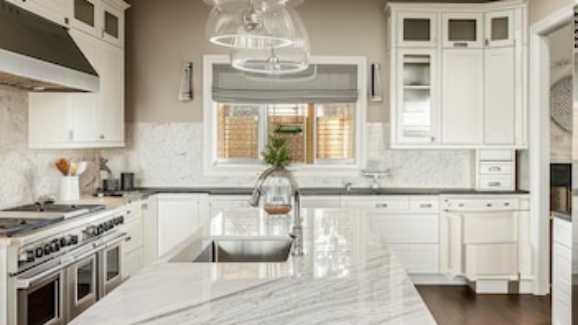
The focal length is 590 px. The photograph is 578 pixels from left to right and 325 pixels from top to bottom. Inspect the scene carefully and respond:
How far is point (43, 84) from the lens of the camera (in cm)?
411

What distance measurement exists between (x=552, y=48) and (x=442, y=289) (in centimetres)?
321

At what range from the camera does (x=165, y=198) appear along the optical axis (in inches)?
225

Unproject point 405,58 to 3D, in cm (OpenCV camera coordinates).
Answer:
(115, -101, 573)

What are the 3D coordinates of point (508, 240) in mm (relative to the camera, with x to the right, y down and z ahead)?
(2057, 726, 5432)

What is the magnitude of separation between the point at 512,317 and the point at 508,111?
1.97m

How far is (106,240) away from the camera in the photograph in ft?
14.5

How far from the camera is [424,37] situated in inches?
225

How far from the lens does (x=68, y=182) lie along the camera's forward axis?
192 inches

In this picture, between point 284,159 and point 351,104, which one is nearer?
point 284,159

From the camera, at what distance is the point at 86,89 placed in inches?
171

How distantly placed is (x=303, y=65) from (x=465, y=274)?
10.0 feet

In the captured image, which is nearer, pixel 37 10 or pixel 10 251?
pixel 10 251

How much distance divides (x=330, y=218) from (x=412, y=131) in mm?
2530

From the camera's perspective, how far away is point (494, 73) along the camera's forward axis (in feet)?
18.3

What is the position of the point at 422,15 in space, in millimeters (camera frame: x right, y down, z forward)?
(1295, -1417, 5676)

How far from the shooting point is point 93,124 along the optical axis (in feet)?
16.7

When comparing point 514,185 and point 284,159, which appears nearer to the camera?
point 284,159

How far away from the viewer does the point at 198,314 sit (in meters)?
1.63

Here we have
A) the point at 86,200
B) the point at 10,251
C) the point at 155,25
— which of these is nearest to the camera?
the point at 10,251

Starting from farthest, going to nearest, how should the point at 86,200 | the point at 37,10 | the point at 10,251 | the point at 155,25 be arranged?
the point at 155,25 → the point at 86,200 → the point at 37,10 → the point at 10,251

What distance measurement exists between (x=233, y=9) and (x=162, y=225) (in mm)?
3563

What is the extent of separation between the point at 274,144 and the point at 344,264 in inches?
60.6
